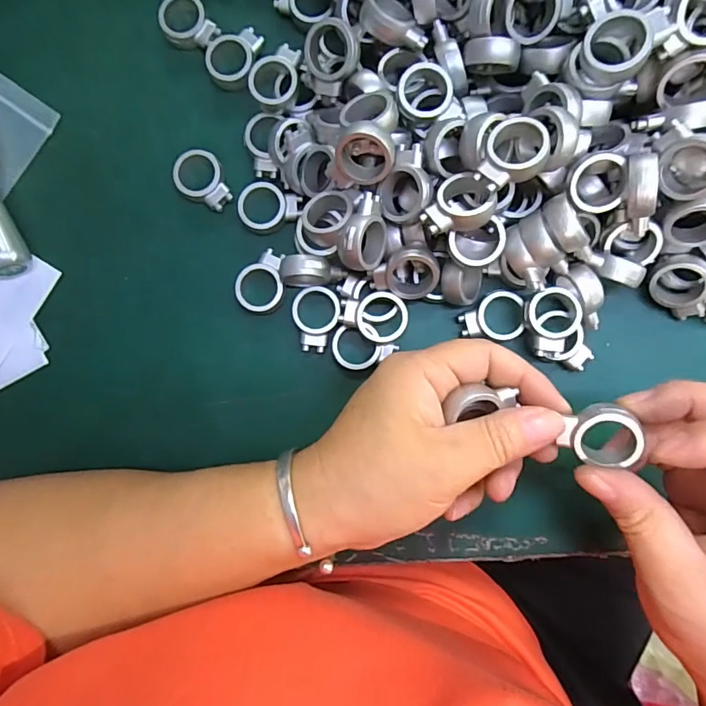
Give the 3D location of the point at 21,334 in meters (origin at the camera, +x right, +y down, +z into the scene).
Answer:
(-0.181, -0.010, 0.258)

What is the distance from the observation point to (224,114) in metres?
0.265

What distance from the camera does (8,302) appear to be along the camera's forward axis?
0.258 metres

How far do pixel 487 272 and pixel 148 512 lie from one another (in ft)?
0.641

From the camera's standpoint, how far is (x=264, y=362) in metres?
0.256

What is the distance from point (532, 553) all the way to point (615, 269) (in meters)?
0.150

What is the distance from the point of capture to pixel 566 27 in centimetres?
22.4

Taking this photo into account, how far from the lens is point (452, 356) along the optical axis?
0.200 meters

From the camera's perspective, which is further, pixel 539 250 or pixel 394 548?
pixel 394 548

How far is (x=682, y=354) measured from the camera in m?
0.254

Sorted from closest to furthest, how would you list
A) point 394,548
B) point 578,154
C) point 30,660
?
point 30,660 < point 578,154 < point 394,548

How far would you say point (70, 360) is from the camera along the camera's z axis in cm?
26.7

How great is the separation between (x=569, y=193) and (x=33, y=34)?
30.7 centimetres

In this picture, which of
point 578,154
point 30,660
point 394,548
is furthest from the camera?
point 394,548

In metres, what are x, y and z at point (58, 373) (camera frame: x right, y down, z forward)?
(-0.166, 0.012, 0.266)

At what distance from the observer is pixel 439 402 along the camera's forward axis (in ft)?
0.649

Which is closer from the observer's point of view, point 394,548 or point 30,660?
point 30,660

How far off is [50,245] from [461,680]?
0.297 m

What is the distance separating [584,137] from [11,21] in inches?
12.66

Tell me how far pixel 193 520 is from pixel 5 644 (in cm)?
7.3

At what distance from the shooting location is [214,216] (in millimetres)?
263

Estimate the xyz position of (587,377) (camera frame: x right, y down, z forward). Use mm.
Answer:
(123, 13, 252)
